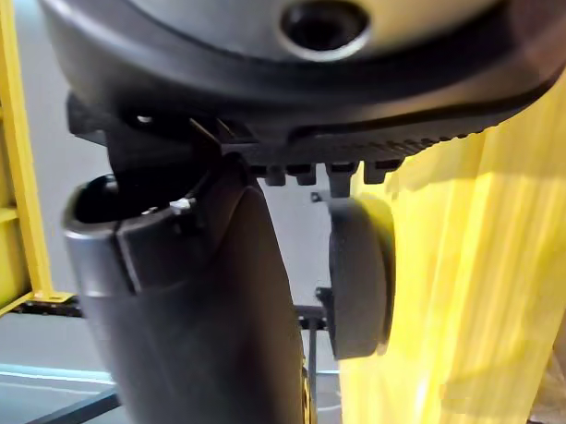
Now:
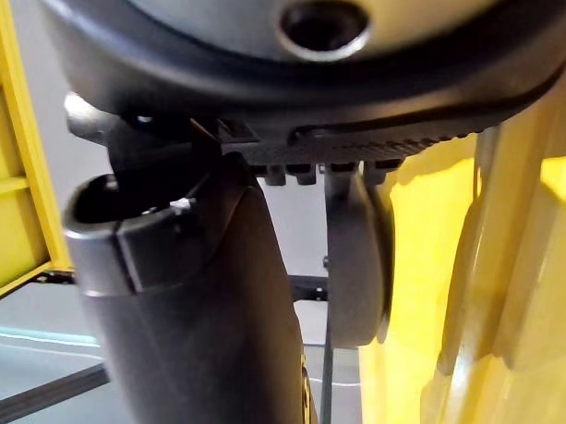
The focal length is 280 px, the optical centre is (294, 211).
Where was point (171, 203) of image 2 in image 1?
on the gripper
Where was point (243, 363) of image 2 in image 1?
on the gripper
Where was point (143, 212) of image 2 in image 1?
on the gripper
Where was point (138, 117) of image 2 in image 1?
on the gripper
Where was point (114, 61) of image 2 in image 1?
on the gripper
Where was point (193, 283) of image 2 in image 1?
on the gripper
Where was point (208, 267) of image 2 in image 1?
on the gripper
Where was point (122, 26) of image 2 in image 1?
on the gripper
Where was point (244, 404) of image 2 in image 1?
on the gripper
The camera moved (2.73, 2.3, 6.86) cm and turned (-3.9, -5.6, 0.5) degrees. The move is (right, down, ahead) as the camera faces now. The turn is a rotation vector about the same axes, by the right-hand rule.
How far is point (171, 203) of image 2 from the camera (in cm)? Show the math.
Match in image 1: it moves with the camera, so can't triangulate
Depth by eye ≈ 5.8 cm
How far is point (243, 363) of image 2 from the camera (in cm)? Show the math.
Match in image 1: it moves with the camera, so can't triangulate
Depth by eye ≈ 6.8 cm
